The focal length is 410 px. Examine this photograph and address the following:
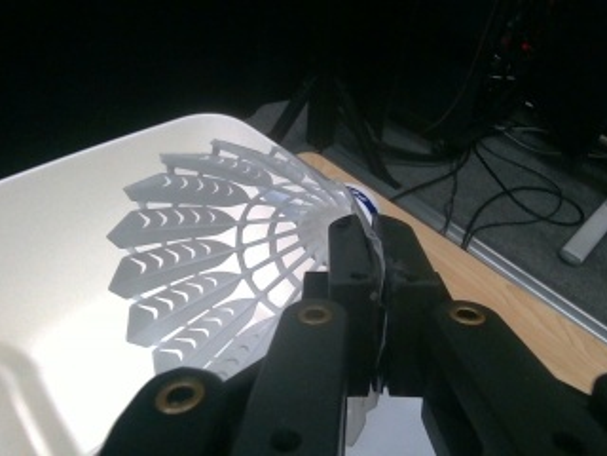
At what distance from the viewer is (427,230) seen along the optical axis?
488 mm

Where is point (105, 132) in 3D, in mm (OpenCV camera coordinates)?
(-569, -277, 1216)

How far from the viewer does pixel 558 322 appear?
40.4 centimetres

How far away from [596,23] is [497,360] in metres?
1.708

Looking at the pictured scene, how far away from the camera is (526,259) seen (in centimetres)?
124.8

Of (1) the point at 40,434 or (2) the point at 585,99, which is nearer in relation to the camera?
(1) the point at 40,434

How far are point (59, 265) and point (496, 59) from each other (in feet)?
5.333

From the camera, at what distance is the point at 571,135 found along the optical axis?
1.459 metres

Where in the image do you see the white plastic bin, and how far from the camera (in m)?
(38, 238), 0.297 m

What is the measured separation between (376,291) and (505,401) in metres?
0.033

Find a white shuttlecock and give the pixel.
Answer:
(207, 255)

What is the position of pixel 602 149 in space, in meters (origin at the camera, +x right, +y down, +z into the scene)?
(1.244, -0.328, 1.639)

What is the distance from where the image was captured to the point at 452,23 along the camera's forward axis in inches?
46.65

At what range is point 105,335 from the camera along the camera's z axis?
354mm

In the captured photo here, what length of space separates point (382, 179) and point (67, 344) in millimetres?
1253

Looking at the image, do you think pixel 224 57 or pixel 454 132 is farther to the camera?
pixel 454 132

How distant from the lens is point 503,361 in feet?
0.193

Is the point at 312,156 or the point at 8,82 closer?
the point at 312,156

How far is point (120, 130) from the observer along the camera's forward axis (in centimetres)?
124.3
